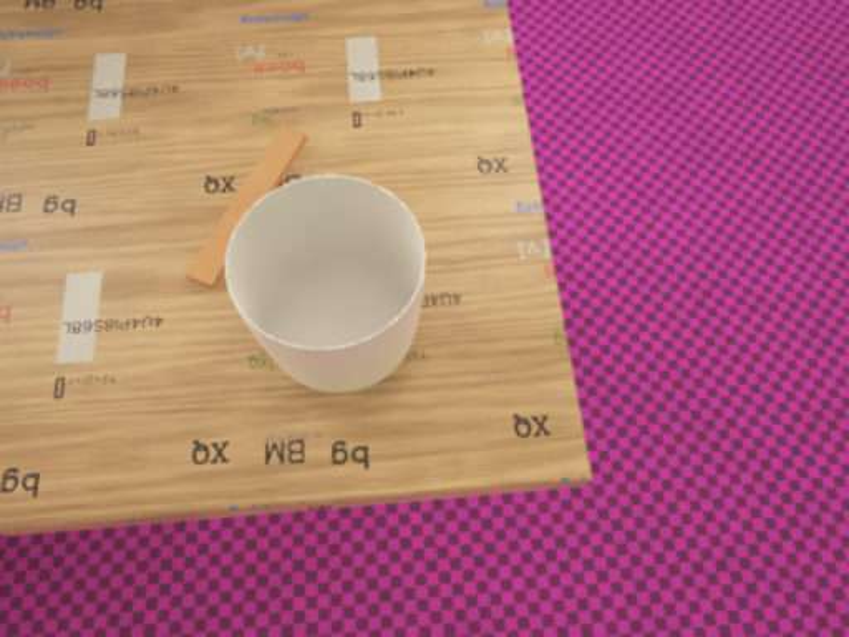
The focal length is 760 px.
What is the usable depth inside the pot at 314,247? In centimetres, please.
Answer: 10.8 centimeters
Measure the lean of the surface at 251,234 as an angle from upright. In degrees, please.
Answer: 2 degrees
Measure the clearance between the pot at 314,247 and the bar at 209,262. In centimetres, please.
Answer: 5.2 centimeters
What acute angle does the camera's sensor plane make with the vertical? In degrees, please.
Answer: 65 degrees
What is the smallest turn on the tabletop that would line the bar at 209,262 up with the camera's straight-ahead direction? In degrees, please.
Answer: 24 degrees
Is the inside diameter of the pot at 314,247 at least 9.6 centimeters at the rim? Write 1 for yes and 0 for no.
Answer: 1
